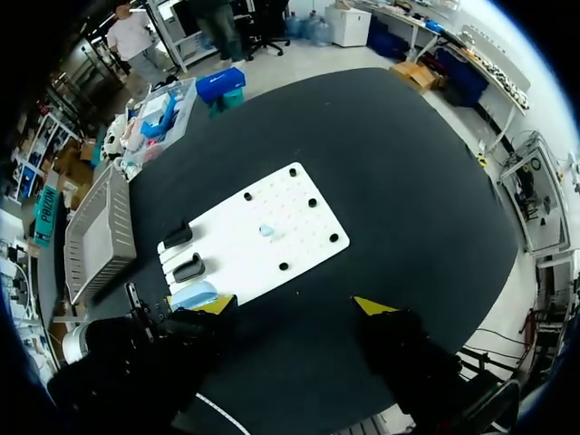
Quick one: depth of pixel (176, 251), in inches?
about 11.2in
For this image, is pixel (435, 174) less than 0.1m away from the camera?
no
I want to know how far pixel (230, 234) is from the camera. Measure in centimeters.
about 28.4cm
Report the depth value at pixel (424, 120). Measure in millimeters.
about 329mm
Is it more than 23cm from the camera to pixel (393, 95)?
yes
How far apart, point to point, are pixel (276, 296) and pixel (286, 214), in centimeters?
about 12.3cm
